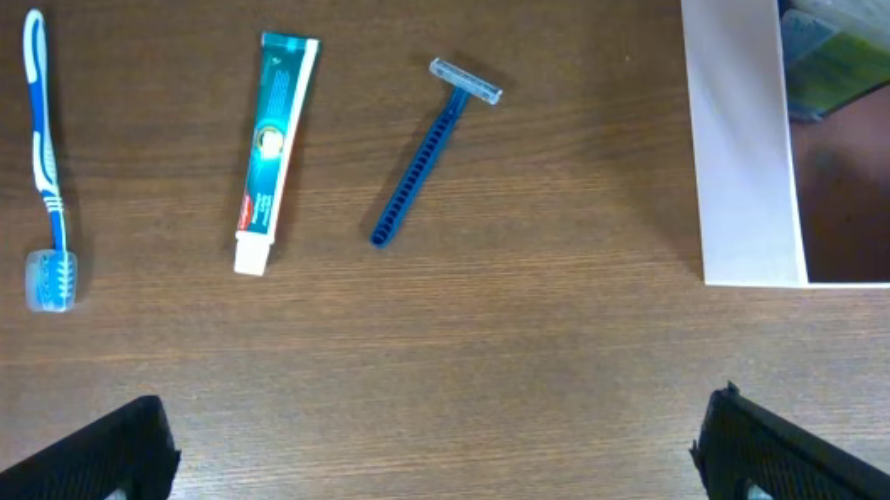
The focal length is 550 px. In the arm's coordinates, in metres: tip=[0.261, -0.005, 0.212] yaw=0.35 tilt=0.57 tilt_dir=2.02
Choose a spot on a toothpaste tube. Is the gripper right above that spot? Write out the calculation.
Toothpaste tube: pixel (291, 53)
Spot straight below the gripper: (459, 333)
Offset right in the picture ~ -0.103 m
Offset up in the picture ~ 0.165 m
Picture right, in the arm's axes = (cos(yaw), sin(yaw)) = (cos(0.35), sin(0.35)) = (0.939, 0.343)
Picture up, in the arm's axes = (-sin(yaw), cos(yaw)) = (-0.343, 0.939)
Move = offset right * picture right + offset up * picture up = -0.103 * (0.939, 0.343) + 0.165 * (-0.343, 0.939) = (-0.153, 0.120) m
New position = tip + move = (0.261, -0.005) + (-0.153, 0.120) = (0.108, 0.115) m
Distance to move = sqrt((-0.153)**2 + 0.120**2) = 0.194 m
Lined up (within 0.02 m)? 0.194 >= 0.02, so no
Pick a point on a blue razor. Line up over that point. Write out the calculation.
Blue razor: pixel (466, 85)
Spot straight below the gripper: (459, 333)
Offset right in the picture ~ 0.003 m
Offset up in the picture ~ 0.143 m
Picture right, in the arm's axes = (cos(yaw), sin(yaw)) = (cos(0.35), sin(0.35)) = (0.939, 0.343)
Picture up, in the arm's axes = (-sin(yaw), cos(yaw)) = (-0.343, 0.939)
Move = offset right * picture right + offset up * picture up = 0.003 * (0.939, 0.343) + 0.143 * (-0.343, 0.939) = (-0.046, 0.135) m
New position = tip + move = (0.261, -0.005) + (-0.046, 0.135) = (0.215, 0.130) m
Distance to move = sqrt((-0.046)**2 + 0.135**2) = 0.143 m
Lined up before the move (within 0.02 m)? 0.143 >= 0.02, so no
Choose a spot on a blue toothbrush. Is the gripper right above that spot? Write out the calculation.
Blue toothbrush: pixel (52, 263)
Spot straight below the gripper: (459, 333)
Offset right in the picture ~ -0.239 m
Offset up in the picture ~ 0.037 m
Picture right, in the arm's axes = (cos(yaw), sin(yaw)) = (cos(0.35), sin(0.35)) = (0.939, 0.343)
Picture up, in the arm's axes = (-sin(yaw), cos(yaw)) = (-0.343, 0.939)
Move = offset right * picture right + offset up * picture up = -0.239 * (0.939, 0.343) + 0.037 * (-0.343, 0.939) = (-0.237, -0.047) m
New position = tip + move = (0.261, -0.005) + (-0.237, -0.047) = (0.024, -0.052) m
Distance to move = sqrt((-0.237)**2 + (-0.047)**2) = 0.242 m
Lined up (within 0.02 m)? 0.242 >= 0.02, so no
